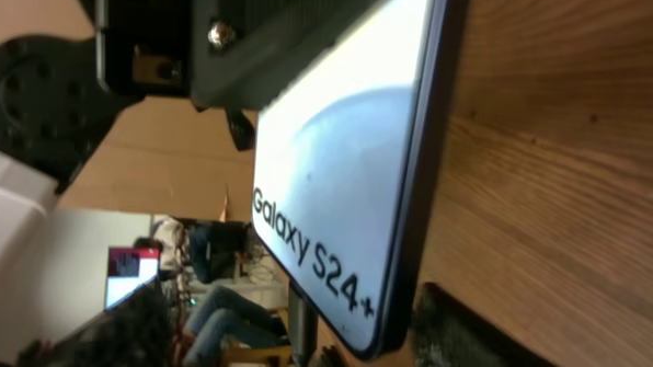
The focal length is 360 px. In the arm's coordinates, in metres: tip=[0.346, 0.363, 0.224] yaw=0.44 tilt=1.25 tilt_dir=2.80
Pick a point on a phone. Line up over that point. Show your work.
Phone: at (352, 126)
Spot straight below the gripper: (303, 298)
Offset right in the picture ~ 0.034 m
Offset up in the picture ~ 0.036 m
Picture right, in the arm's axes = (cos(yaw), sin(yaw)) = (cos(0.44), sin(0.44)) = (0.905, 0.426)
Picture up, in the arm's axes = (-sin(yaw), cos(yaw)) = (-0.426, 0.905)
Move = offset right * picture right + offset up * picture up = 0.034 * (0.905, 0.426) + 0.036 * (-0.426, 0.905) = (0.015, 0.047) m
New position = tip + move = (0.346, 0.363) + (0.015, 0.047) = (0.361, 0.410) m
Distance to move = sqrt(0.015**2 + 0.047**2) = 0.049 m
Already lined up (within 0.02 m)? 0.049 >= 0.02, so no
